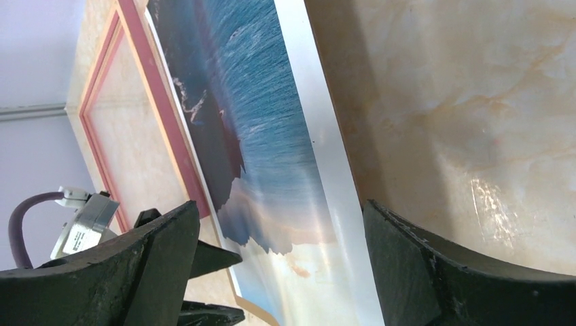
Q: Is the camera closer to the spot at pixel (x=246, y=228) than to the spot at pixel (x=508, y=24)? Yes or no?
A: No.
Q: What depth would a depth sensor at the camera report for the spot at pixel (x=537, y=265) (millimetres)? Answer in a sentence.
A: The spot at pixel (x=537, y=265) is at a depth of 164 millimeters.
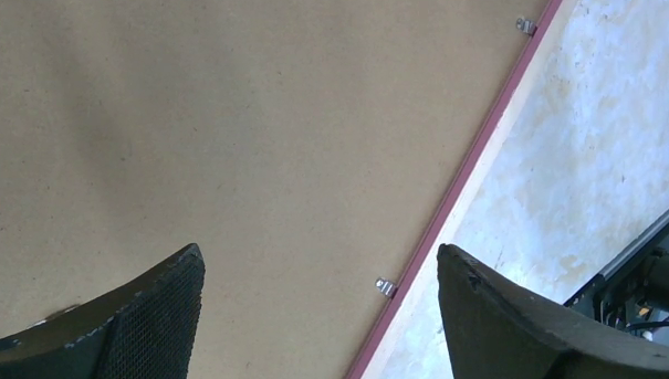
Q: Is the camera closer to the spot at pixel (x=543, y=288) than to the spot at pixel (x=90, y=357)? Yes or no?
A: No.
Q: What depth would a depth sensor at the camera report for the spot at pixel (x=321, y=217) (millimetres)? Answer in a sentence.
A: The spot at pixel (x=321, y=217) is at a depth of 270 millimeters.
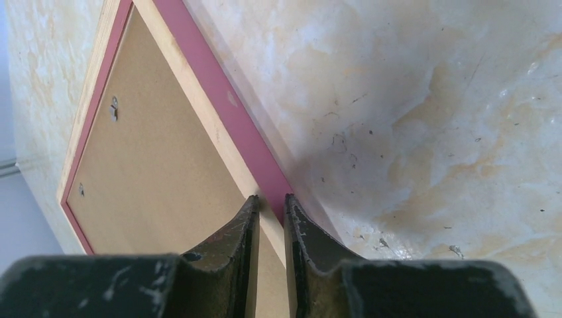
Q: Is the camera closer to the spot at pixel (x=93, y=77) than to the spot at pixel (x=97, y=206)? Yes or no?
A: Yes.
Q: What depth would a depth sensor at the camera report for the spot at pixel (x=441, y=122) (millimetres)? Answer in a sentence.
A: The spot at pixel (x=441, y=122) is at a depth of 104 millimeters.
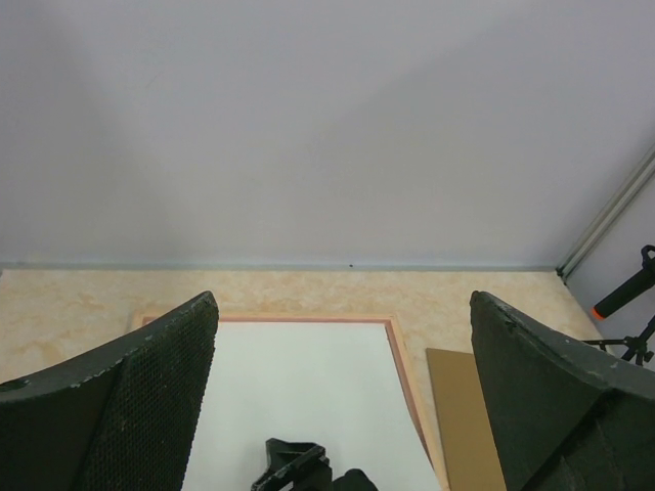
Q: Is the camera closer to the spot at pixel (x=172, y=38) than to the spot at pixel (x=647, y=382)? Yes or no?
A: No.
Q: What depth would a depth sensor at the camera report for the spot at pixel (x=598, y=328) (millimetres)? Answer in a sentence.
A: The spot at pixel (x=598, y=328) is at a depth of 921 millimeters.
